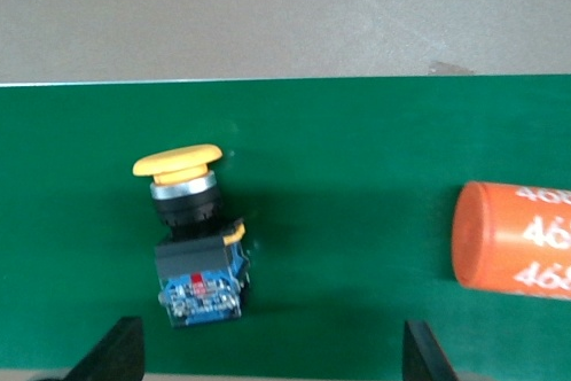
What's the distance from my viewpoint to the yellow-capped button at column 178, row 165? Use millimetres. Digits only.
Answer:
191
What's the real length of the yellow-capped button at column 178, row 165, longest dimension? Use millimetres. Digits only.
Answer:
38
